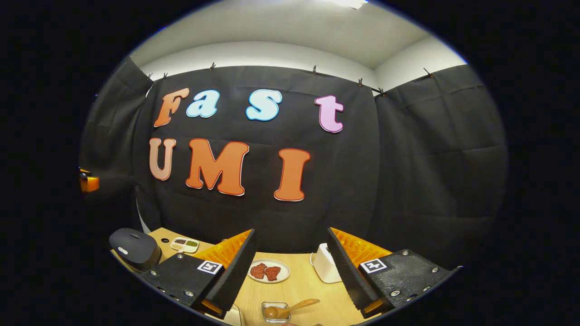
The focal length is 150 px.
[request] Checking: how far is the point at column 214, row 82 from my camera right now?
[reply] roughly 29.3 inches
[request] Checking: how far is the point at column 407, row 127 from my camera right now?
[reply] roughly 26.0 inches
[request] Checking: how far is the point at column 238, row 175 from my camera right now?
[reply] roughly 28.9 inches
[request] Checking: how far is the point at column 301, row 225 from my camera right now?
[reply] roughly 30.1 inches
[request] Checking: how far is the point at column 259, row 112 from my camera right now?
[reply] roughly 30.8 inches
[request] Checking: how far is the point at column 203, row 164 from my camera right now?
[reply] roughly 27.7 inches
